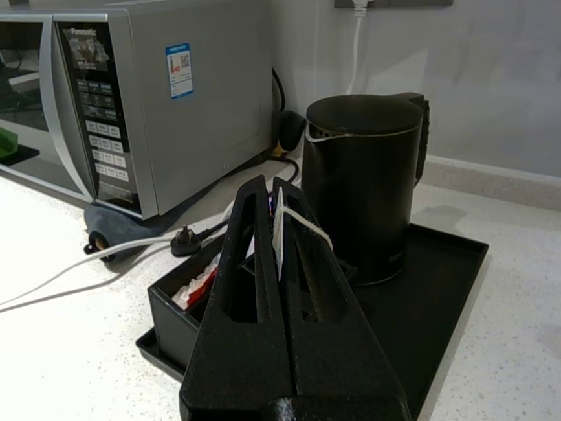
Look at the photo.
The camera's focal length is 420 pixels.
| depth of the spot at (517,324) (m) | 0.44 |
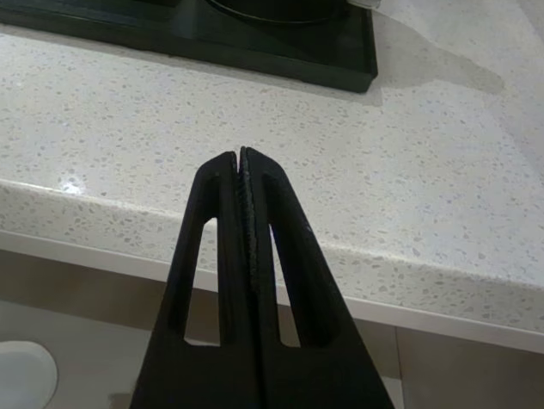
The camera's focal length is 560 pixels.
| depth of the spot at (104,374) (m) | 0.65 |
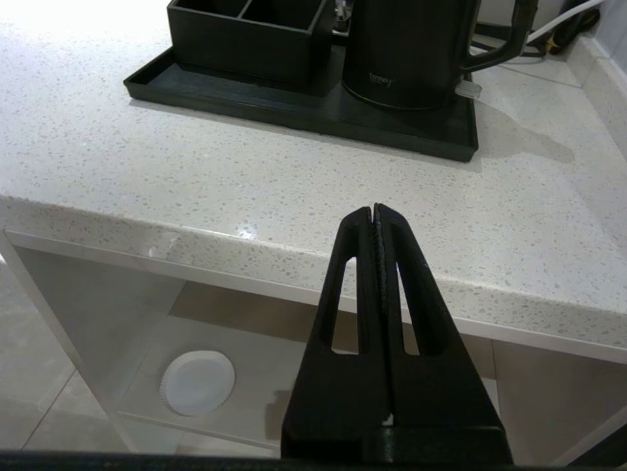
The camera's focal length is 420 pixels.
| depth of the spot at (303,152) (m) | 0.38 |
